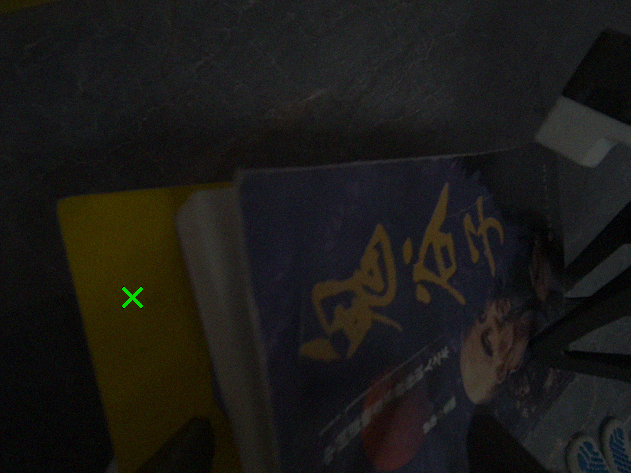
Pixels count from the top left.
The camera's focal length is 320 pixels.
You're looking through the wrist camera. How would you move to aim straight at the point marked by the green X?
You'd go 5.5 cm to the left and 3.9 cm up.
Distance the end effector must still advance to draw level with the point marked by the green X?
1.3 cm or so.
